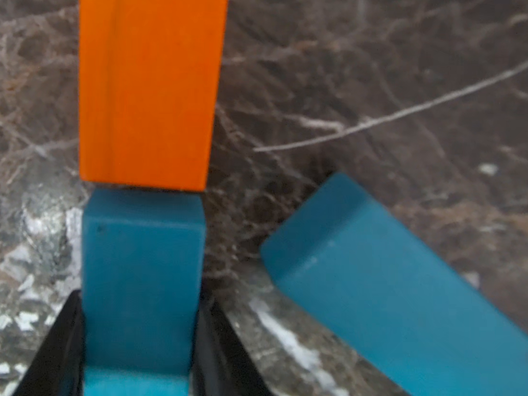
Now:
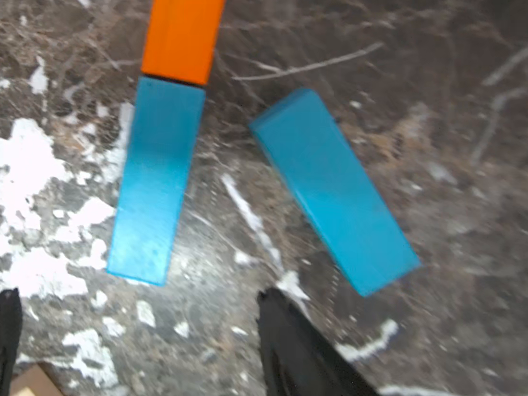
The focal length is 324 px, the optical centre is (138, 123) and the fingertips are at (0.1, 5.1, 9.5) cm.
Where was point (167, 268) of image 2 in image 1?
out of view
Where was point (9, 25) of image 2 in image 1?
out of view
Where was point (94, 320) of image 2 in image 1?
out of view
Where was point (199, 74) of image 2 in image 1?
[189, 175]
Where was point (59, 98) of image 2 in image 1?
out of view
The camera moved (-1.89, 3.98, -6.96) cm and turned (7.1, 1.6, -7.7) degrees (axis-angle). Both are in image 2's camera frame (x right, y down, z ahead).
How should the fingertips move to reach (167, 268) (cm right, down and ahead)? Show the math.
In image 1: out of view, so can't triangulate
Estimated depth ≈ 16.8 cm
Right of the camera ≈ 1.5 cm
Down from the camera ≈ 7.0 cm
From the fingertips = (right, down, depth) − fingertips = (1.5, 7.0, 16.8) − (0.1, 5.1, 9.5) = (1.4, 1.9, 7.3) cm
Between the fingers? no
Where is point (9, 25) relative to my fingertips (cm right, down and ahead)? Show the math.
In image 1: out of view, so can't triangulate
Estimated depth ≈ 15.5 cm
Right of the camera ≈ -6.2 cm
Down from the camera ≈ -4.4 cm
From the fingertips = (right, down, depth) − fingertips = (-6.2, -4.4, 15.5) − (0.1, 5.1, 9.5) = (-6.3, -9.5, 6.0) cm
Between the fingers? no
